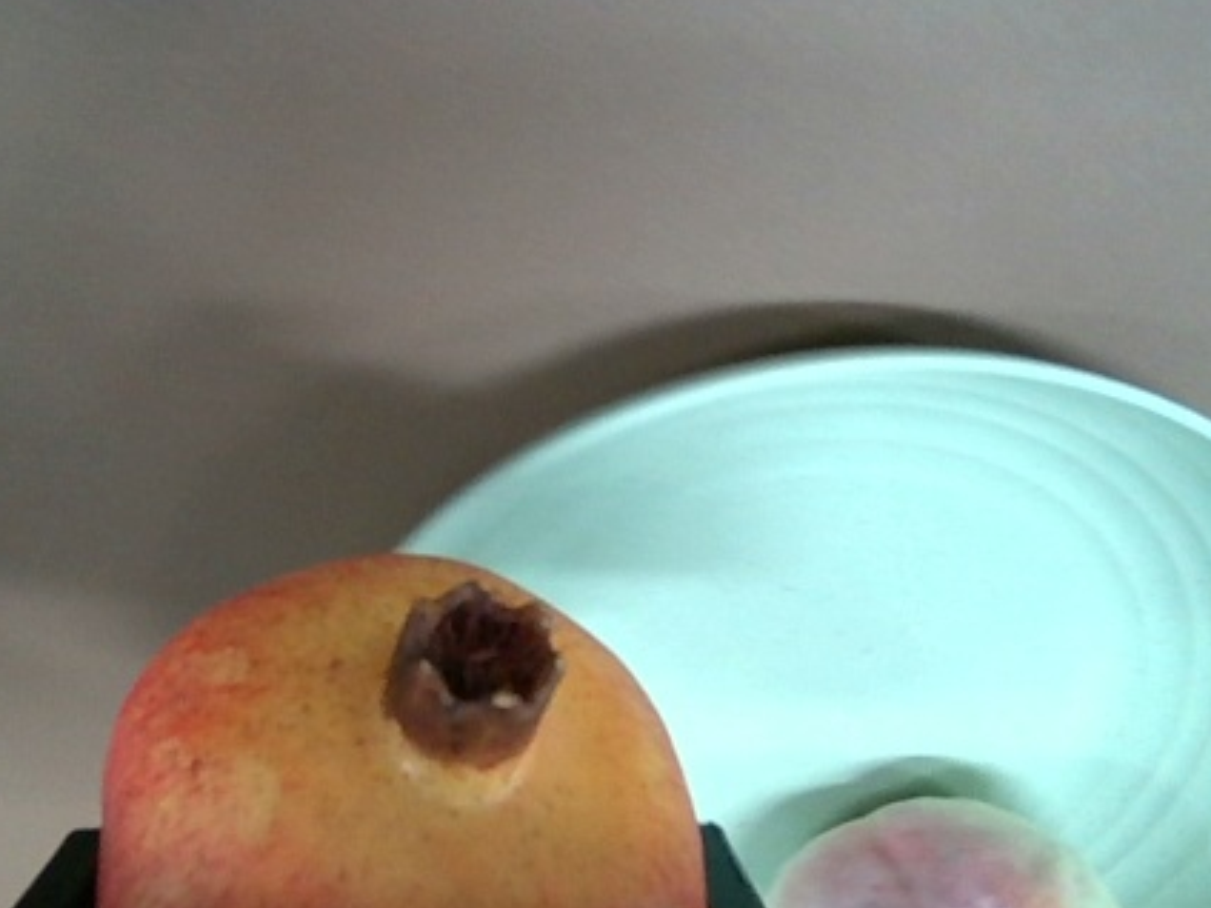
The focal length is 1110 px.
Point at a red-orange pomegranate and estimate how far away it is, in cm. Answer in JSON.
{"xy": [398, 880], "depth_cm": 11.1}
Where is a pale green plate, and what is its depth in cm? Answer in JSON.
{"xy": [978, 549], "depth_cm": 22.2}
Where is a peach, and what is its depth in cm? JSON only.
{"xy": [966, 906], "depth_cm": 21.7}
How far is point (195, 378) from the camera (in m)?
0.21
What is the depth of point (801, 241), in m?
0.20
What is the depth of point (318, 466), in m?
0.22
